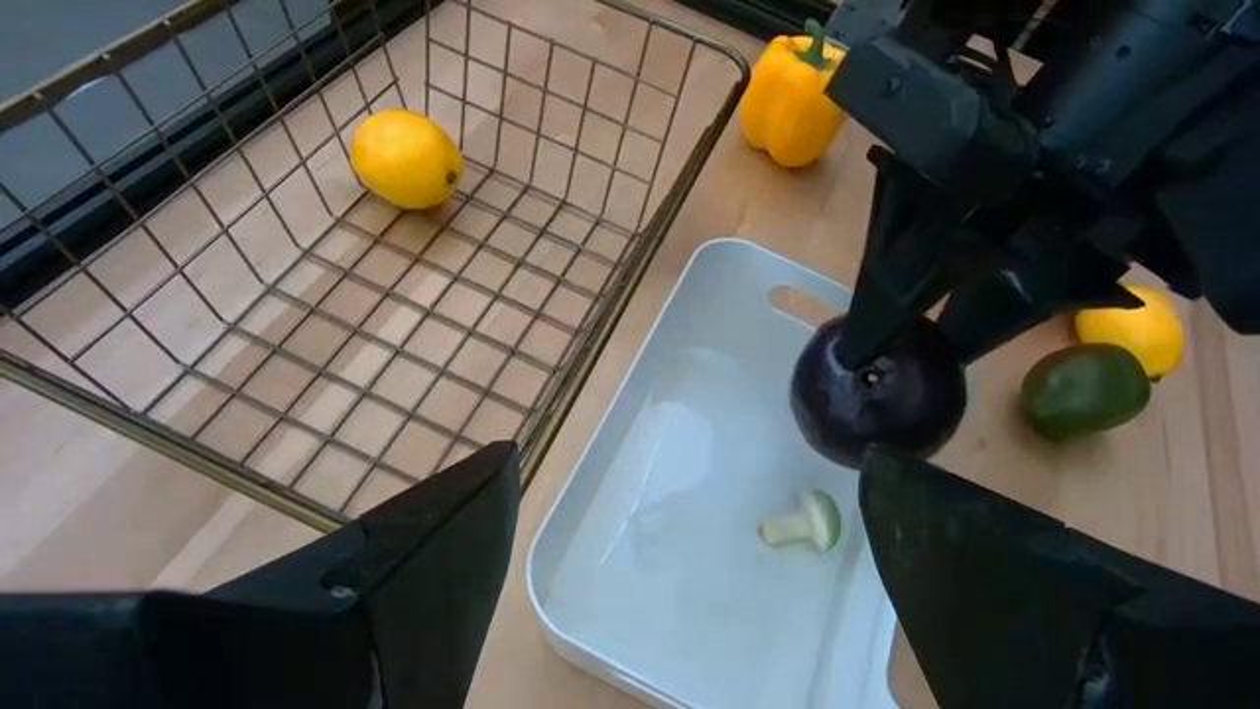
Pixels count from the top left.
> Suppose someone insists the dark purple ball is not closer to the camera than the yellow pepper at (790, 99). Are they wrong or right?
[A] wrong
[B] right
[A] wrong
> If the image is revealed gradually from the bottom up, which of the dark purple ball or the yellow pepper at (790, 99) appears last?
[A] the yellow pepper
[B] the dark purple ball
[A] the yellow pepper
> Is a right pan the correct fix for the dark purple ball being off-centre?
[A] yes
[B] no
[A] yes
